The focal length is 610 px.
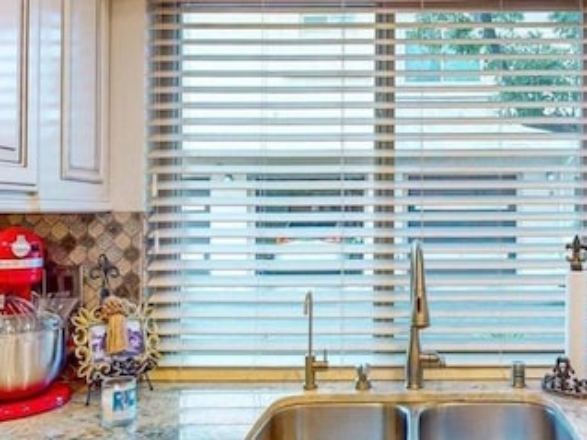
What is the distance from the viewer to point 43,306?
5.85 ft

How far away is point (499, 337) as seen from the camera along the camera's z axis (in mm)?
1816

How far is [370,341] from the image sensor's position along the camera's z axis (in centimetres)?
187

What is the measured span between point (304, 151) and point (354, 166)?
0.52ft

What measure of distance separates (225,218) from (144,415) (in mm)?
597

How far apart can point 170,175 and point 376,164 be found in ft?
2.09

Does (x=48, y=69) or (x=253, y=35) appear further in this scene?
(x=253, y=35)

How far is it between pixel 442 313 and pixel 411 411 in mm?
323

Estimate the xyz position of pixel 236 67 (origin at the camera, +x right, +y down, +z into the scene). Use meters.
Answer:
(-0.17, -0.47, 1.92)

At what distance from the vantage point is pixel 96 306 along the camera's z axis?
75.5 inches

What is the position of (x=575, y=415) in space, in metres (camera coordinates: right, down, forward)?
(0.70, 0.48, 1.46)

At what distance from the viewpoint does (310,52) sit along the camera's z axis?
1.88 metres

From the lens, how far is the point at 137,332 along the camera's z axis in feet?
5.76

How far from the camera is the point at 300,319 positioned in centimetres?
190

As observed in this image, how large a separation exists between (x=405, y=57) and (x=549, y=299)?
851mm

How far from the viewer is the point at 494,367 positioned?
71.0 inches

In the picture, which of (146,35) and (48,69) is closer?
(48,69)

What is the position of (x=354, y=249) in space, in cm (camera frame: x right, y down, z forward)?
(19, 9, 186)

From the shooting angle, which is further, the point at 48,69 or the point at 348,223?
the point at 348,223

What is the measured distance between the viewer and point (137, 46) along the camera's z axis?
192 centimetres

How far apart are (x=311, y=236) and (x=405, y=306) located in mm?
358
